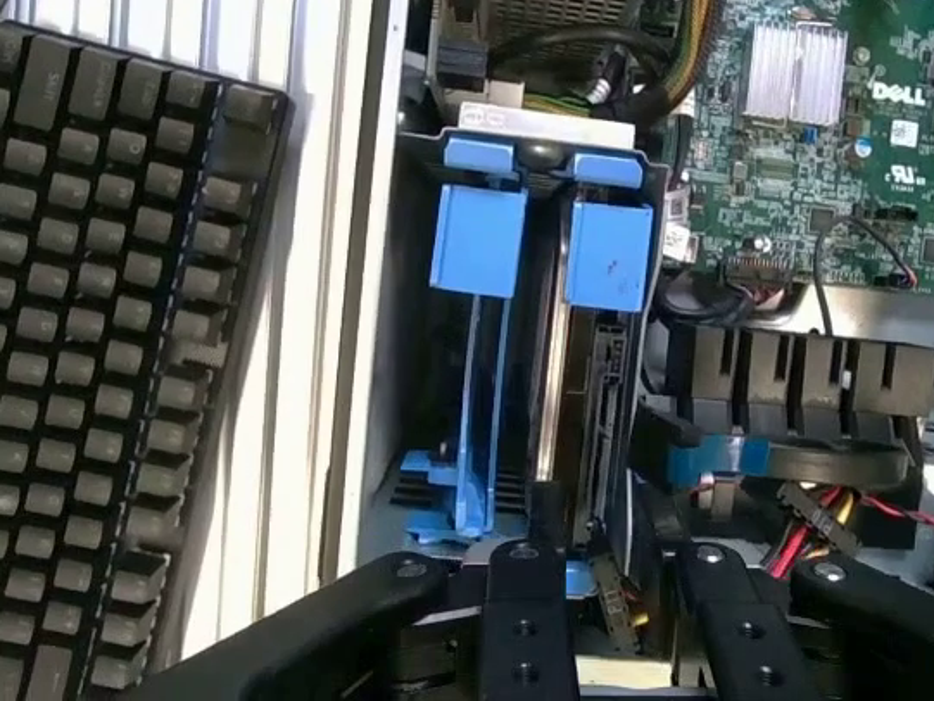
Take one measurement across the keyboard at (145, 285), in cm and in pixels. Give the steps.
Actual size ≈ 26.7 cm
Opposite edges: (145, 59), (145, 665)
Apparent size = 665 - 59 = 606 px
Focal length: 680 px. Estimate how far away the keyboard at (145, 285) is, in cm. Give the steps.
Depth = focal length · actual size / apparent size = 680 · 26.7 / 606 = 30.0 cm
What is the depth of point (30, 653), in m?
0.290
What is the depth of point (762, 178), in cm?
31.7
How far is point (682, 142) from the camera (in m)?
0.262
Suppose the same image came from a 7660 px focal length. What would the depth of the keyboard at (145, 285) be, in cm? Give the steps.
Depth = focal length · actual size / apparent size = 7660 · 26.7 / 606 = 337.5 cm
